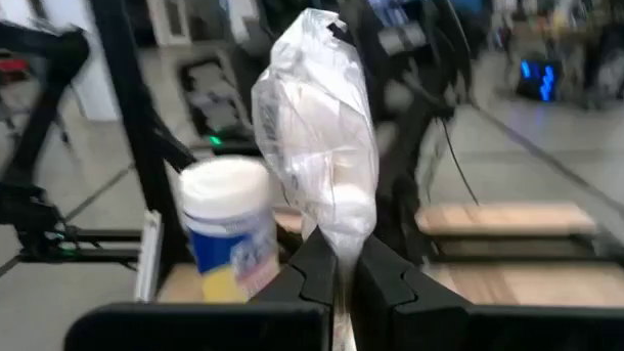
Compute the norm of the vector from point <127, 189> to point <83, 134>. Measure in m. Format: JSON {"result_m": 1.67}
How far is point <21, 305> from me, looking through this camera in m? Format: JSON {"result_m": 1.51}
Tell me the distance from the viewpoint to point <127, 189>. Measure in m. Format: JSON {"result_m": 2.51}
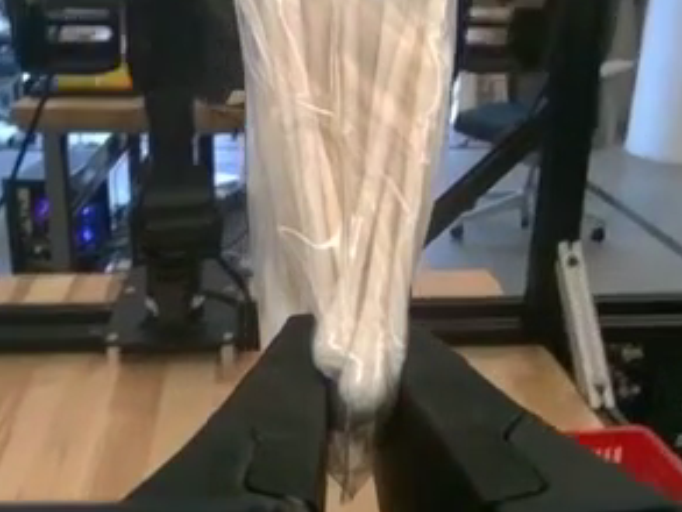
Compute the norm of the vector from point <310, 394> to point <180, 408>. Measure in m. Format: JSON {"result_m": 0.59}
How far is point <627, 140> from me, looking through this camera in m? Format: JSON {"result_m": 4.53}
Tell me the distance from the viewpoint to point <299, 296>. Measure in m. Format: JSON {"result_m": 0.10}
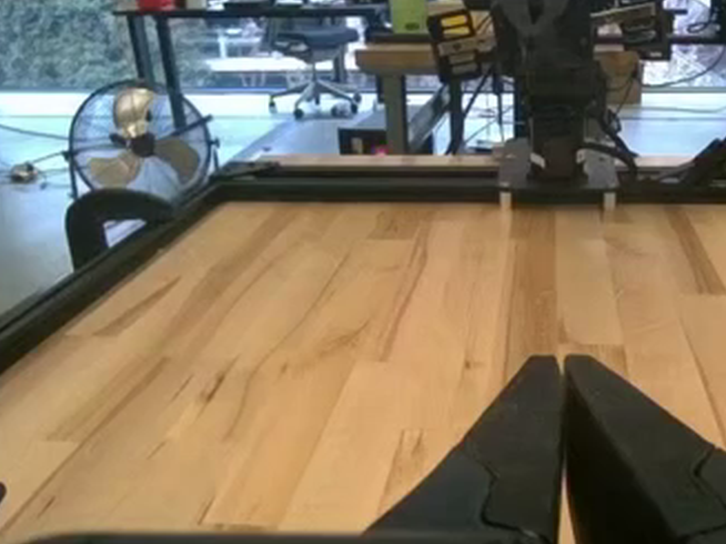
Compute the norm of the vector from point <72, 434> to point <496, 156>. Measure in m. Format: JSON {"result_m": 0.58}
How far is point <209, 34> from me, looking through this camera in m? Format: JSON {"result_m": 4.54}
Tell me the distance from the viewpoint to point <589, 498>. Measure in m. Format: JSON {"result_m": 0.08}
